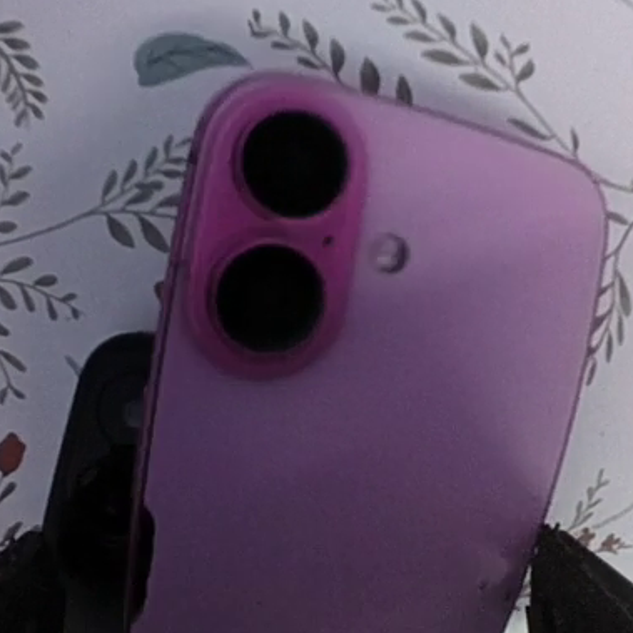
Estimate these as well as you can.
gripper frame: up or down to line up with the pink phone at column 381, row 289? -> It's up in the gripper's frame.
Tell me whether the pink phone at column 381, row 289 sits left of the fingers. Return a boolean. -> False
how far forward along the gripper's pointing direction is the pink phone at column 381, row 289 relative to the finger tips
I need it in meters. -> Still 0.013 m.
